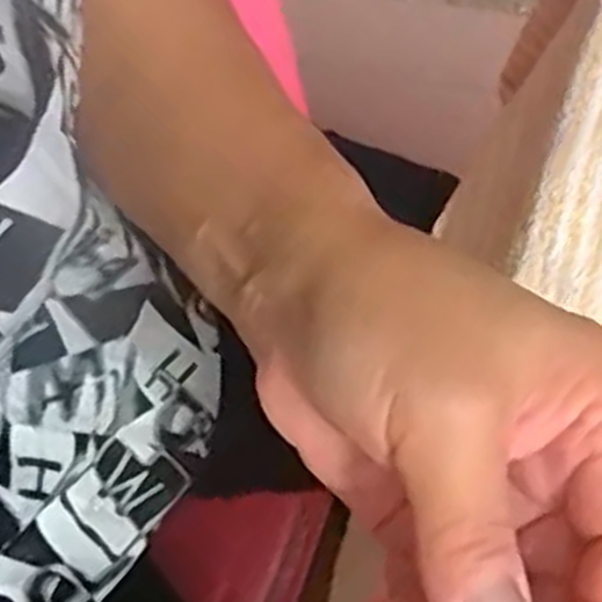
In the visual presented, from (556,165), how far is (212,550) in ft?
1.039

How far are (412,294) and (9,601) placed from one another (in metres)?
0.189

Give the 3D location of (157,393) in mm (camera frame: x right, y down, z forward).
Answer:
(-52, 33, 352)

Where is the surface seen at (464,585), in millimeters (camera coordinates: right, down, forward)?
(34, 58, 191)

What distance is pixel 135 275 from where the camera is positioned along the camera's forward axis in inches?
13.87

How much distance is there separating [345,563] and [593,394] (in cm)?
16.6

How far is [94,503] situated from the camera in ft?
1.102

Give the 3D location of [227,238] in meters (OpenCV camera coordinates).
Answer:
(-0.019, -0.018, 0.249)

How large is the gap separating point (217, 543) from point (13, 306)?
0.324 m

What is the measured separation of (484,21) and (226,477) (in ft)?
2.103

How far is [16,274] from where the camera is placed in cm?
23.0

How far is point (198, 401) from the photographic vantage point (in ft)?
1.166

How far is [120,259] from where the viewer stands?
0.351 m

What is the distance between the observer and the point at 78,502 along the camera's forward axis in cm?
33.4

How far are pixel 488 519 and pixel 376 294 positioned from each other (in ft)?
0.174

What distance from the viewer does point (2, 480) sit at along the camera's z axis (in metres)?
0.287

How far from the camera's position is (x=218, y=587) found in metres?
0.525

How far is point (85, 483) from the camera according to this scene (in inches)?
13.25
